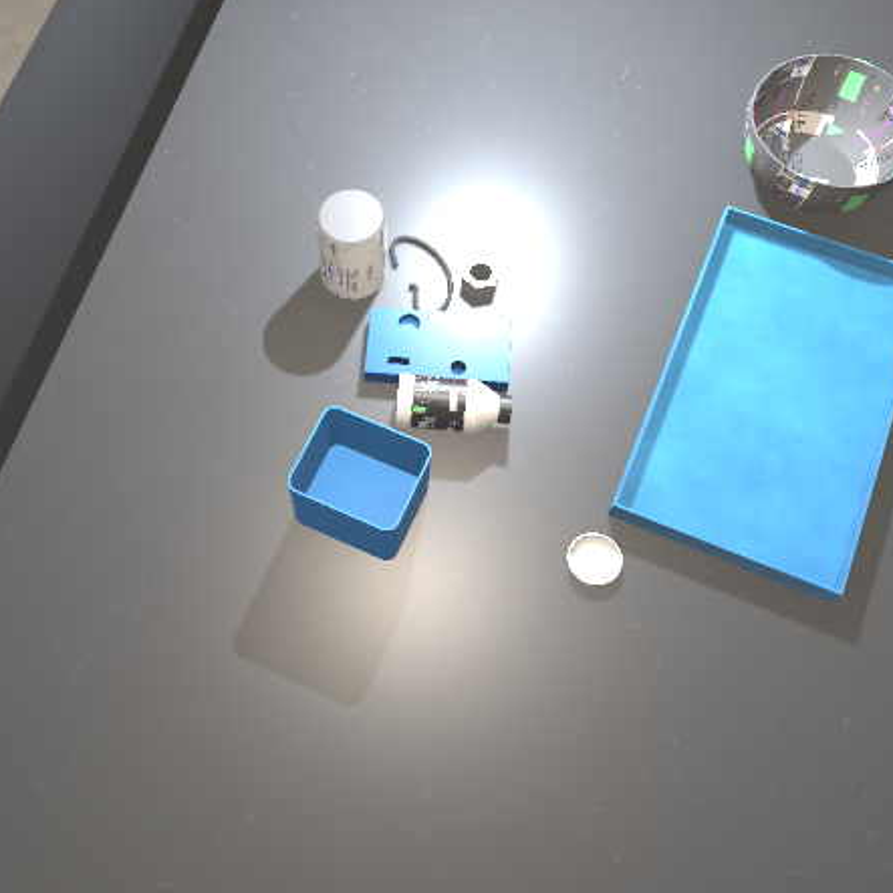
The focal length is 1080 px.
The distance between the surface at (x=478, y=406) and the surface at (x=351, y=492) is 159 millimetres.
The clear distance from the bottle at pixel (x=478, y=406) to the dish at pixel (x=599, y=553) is 137 millimetres.
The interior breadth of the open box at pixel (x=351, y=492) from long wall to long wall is 95 millimetres.
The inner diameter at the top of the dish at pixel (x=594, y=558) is 51 millimetres.
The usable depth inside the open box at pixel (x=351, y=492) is 89 millimetres.
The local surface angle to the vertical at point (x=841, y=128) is 39°.
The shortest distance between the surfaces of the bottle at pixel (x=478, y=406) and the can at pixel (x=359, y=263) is 120 millimetres.
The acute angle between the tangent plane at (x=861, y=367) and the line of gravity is 90°.
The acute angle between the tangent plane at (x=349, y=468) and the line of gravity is 90°.
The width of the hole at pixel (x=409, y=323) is 24 millimetres.
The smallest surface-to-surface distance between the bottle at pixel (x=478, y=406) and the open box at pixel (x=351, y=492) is 34 millimetres.
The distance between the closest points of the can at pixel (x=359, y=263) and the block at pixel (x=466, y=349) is 24 millimetres.
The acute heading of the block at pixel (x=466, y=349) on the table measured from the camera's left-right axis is 4°.
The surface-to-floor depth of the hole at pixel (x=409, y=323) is 9 millimetres.
